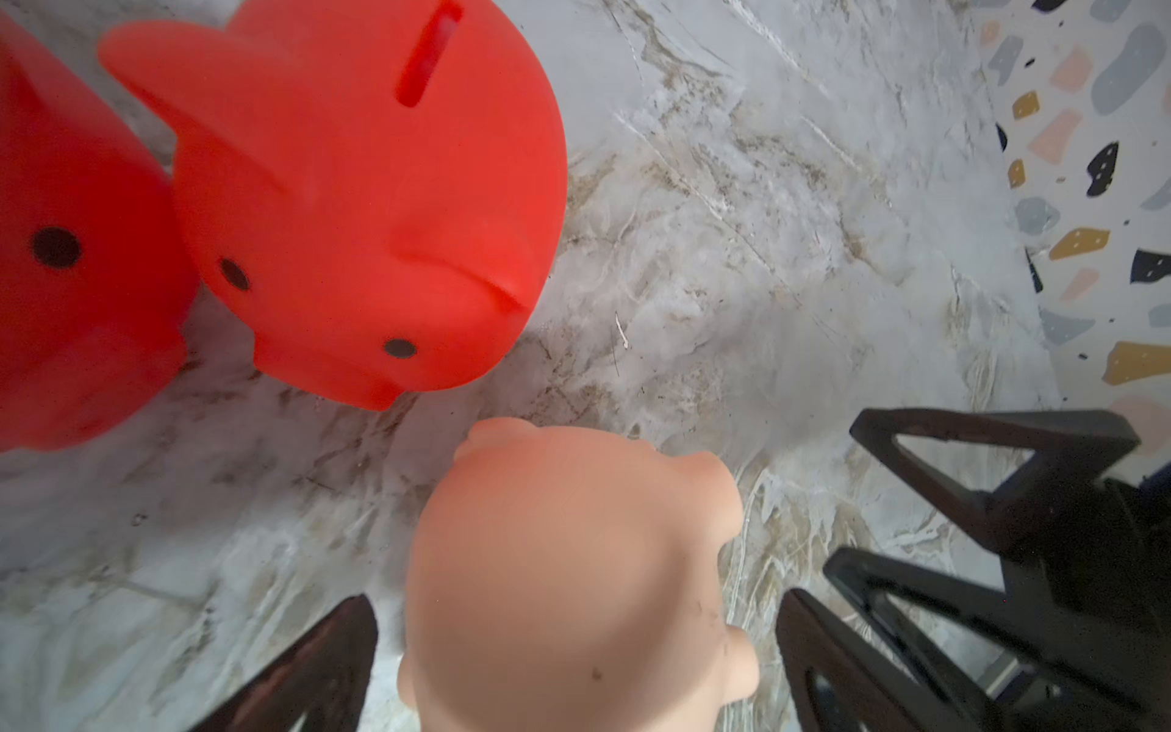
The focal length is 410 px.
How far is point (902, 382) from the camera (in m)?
0.316
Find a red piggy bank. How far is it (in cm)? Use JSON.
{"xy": [363, 120], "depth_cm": 8.6}
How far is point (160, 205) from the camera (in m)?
0.105
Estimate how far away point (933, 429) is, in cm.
16.9
